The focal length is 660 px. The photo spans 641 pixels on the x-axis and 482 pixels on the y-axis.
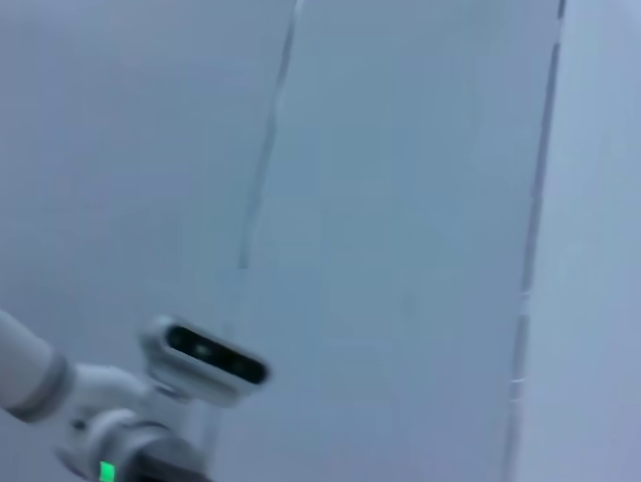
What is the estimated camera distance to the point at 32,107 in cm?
80.7

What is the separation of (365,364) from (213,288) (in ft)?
0.74

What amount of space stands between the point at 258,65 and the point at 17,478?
1.894 ft

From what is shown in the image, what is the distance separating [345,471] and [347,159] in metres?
0.41

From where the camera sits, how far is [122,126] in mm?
829

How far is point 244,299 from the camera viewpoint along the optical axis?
33.58 inches

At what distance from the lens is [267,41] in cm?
90.5

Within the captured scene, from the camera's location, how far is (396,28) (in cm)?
95.1

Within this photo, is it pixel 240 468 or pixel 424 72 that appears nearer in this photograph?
pixel 240 468

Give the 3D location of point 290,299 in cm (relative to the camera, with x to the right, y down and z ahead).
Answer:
(-3.9, 7.7, 86.9)

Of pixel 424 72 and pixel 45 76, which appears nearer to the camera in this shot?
pixel 45 76

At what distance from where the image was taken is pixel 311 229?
888 millimetres

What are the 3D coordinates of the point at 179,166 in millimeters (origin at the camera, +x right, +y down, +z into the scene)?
(-179, -94, 851)

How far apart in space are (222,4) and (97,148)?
0.25 meters

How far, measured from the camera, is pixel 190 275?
838 millimetres

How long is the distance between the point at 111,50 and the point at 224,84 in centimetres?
14.3

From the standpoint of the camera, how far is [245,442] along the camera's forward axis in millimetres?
831

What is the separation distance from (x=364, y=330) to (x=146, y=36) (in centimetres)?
47.2

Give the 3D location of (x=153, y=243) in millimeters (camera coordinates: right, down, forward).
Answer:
(-207, 4, 830)

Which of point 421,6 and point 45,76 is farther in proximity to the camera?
point 421,6

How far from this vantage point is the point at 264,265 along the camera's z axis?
86.5cm
